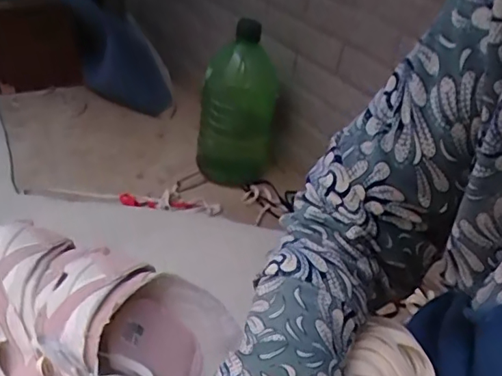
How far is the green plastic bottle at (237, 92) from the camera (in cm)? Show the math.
Edges: (251, 18), (225, 185)
True size ≈ 35.1 cm
Size in pixels = sqrt((251 - 225)^2 + (185 - 18)^2) = 169 px
Focal length ≈ 530 px
Distance from the camera = focal length * true size / size in pixels = 530 * 35.1 / 169 = 110.1 cm
